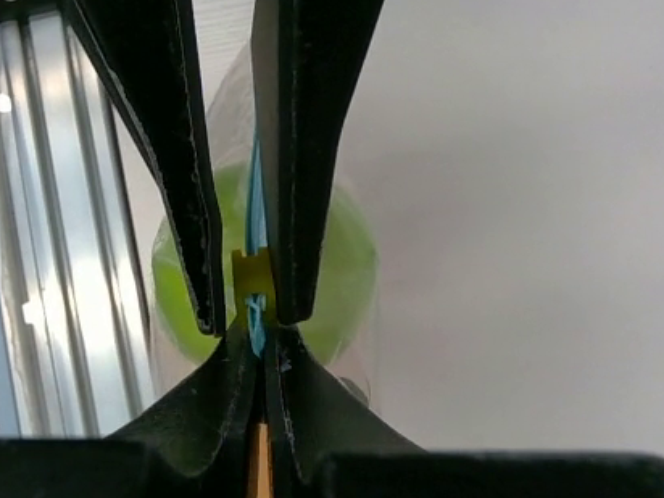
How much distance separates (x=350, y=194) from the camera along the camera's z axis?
1.334 feet

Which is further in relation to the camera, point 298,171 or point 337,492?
point 298,171

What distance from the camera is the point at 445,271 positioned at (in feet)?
1.334

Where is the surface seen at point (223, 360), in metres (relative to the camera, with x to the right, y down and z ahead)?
(-0.018, 0.019, 0.106)

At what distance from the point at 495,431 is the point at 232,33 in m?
0.305

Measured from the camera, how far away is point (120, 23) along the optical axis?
0.276ft

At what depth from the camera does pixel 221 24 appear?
1.353 feet

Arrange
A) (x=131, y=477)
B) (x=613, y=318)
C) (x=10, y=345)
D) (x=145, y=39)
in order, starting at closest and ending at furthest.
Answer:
(x=131, y=477) → (x=145, y=39) → (x=10, y=345) → (x=613, y=318)

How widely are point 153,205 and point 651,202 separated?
1.046 feet

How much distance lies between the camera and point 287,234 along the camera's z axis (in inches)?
4.34

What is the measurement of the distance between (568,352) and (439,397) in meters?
0.085

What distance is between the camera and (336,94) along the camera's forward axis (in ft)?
0.322

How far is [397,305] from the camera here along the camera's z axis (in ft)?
1.321

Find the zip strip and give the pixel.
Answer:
(257, 228)

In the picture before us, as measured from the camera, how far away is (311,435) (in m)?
0.077

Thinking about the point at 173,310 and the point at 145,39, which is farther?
the point at 173,310

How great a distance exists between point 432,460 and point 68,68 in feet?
1.411

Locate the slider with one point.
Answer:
(253, 274)

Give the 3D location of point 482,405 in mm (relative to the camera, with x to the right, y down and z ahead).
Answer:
(92, 96, 400)
